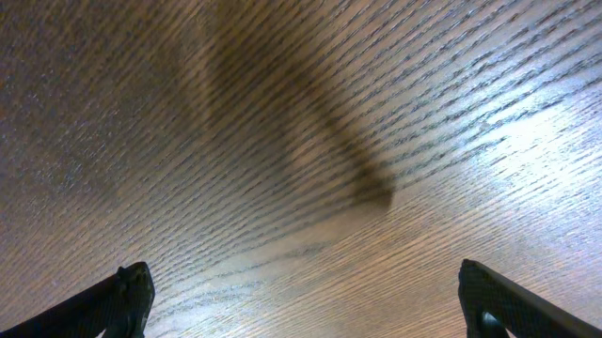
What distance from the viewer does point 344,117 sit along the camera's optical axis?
9.8 cm

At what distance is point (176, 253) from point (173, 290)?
26 mm

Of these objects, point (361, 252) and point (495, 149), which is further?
point (361, 252)

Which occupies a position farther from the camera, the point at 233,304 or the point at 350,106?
the point at 233,304

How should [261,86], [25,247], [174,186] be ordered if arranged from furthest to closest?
[25,247] → [174,186] → [261,86]

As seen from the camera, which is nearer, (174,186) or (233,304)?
(174,186)

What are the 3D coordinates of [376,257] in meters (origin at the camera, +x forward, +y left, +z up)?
(0.129, -0.033, -0.038)

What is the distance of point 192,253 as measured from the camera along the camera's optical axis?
13.3 centimetres

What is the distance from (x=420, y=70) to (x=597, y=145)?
67 mm

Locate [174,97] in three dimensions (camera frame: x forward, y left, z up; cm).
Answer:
(9.7, 3.9, 2.3)

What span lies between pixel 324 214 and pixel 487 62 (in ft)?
0.239

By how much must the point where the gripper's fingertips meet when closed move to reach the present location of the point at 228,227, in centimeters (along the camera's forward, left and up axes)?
(2.9, 2.8, 1.1)

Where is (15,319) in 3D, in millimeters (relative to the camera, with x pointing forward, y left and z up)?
(164, 153, -82)

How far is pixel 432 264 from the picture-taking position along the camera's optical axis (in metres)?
0.129

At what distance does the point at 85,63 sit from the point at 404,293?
6.02 inches

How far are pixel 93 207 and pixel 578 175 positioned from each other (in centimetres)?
18.1

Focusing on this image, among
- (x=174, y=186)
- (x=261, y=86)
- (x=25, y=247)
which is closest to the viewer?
(x=261, y=86)

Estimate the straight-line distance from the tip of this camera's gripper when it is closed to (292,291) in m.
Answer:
0.052

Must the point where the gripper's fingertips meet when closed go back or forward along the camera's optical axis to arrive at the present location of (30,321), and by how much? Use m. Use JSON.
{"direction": "back", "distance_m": 0.031}

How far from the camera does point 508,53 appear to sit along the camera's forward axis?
3.41 inches

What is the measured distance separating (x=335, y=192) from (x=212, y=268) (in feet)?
0.223

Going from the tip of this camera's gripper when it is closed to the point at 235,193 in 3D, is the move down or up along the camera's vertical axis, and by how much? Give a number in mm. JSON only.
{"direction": "up", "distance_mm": 25}

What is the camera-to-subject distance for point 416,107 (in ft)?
0.314

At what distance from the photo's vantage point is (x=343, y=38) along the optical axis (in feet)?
0.283

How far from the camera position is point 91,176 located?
11.4 centimetres

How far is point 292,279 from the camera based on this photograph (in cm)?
13.8

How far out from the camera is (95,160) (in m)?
0.110
